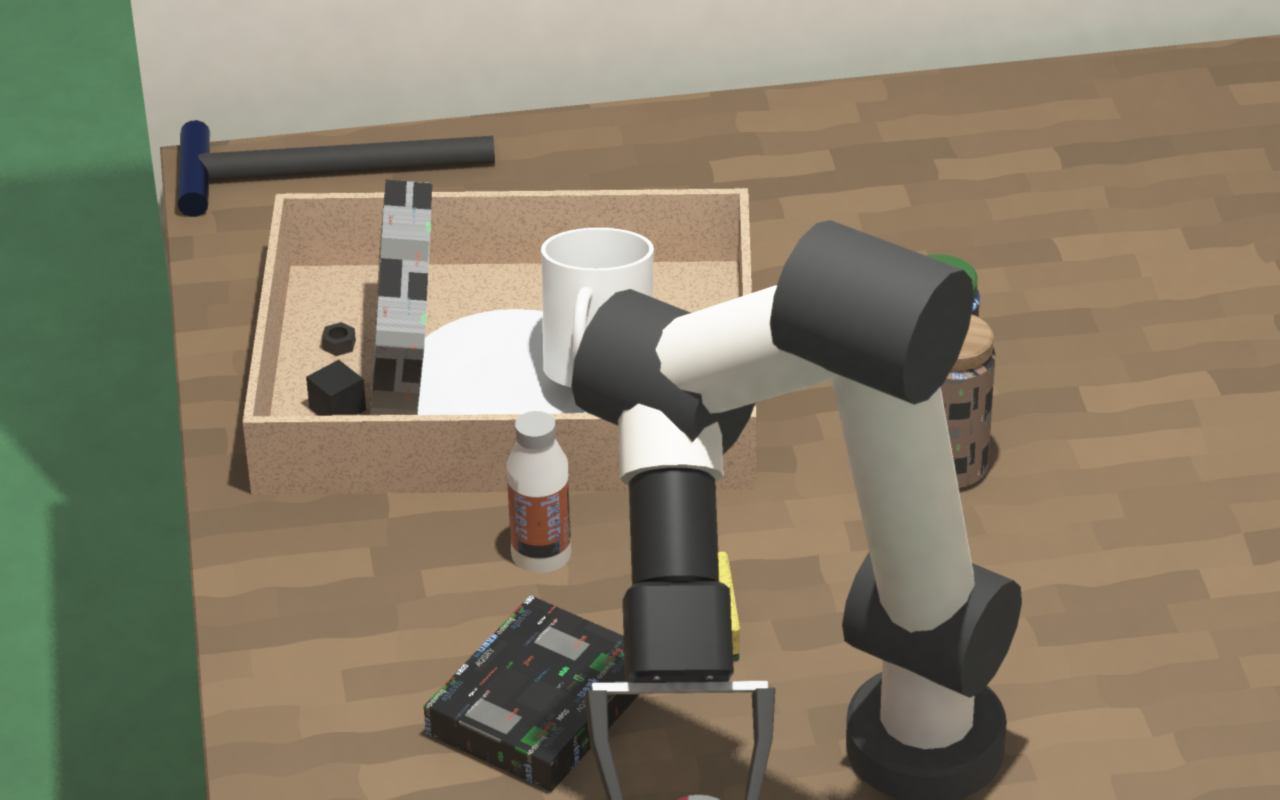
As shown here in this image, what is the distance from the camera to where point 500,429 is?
2645mm

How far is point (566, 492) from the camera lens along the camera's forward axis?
258.0cm

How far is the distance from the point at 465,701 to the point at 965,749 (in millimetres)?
364

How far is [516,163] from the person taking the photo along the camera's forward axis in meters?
3.027

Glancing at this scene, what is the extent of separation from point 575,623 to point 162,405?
1.440 meters

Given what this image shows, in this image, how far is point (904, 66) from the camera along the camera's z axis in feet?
10.447

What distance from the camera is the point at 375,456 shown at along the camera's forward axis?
266.3 centimetres

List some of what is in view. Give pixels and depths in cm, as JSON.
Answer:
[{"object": "bottle", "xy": [538, 496], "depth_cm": 256.3}, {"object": "box", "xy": [530, 693], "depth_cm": 246.9}]

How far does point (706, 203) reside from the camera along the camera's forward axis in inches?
112.89

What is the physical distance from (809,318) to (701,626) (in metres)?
0.227

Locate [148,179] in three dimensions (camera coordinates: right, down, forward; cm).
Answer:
(-61.0, -27.4, 420.4)

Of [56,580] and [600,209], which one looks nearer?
[600,209]

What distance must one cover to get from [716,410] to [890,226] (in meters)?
0.786

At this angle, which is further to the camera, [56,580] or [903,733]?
[56,580]

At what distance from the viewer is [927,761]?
7.886ft

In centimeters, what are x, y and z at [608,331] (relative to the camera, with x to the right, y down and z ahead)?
(-2.1, -4.5, 221.4)

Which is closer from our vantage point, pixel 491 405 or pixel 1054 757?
pixel 1054 757

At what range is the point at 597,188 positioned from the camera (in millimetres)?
2996
